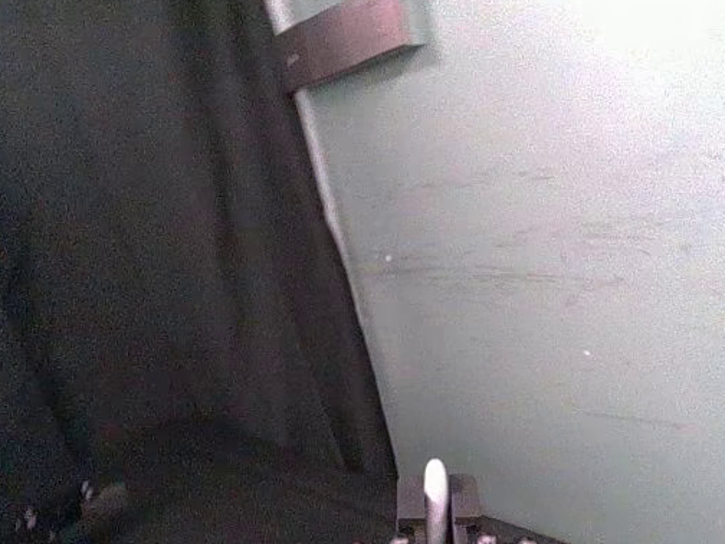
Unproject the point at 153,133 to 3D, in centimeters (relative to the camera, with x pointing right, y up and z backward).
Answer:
(-30.8, 20.5, -85.5)

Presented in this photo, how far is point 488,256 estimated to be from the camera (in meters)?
0.784

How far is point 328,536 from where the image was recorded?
0.550m

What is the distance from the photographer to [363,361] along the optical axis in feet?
3.207

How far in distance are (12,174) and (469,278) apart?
637 millimetres

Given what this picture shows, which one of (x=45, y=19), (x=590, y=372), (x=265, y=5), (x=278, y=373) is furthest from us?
(x=278, y=373)

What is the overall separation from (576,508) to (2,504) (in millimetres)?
797

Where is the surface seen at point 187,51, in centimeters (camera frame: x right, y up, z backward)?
(-25.9, 32.9, -86.2)

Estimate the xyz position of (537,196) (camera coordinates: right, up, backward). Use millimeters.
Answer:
(221, 96, -706)

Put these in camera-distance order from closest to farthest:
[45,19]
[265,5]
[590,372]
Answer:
[590,372] → [45,19] → [265,5]

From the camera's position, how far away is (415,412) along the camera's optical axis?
0.979 meters

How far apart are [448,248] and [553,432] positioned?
12.04 inches

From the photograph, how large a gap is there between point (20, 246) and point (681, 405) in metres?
0.878

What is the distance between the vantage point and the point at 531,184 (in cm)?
70.6

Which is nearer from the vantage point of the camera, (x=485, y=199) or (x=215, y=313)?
(x=485, y=199)

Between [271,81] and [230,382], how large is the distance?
0.490 metres

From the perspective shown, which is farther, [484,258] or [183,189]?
[183,189]

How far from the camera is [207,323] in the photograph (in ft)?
3.042

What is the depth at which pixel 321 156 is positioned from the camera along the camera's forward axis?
94.3cm

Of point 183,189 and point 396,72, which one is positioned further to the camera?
point 183,189

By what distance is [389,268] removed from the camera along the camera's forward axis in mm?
922

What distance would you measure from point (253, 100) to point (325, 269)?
29.0 cm

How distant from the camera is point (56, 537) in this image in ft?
1.455
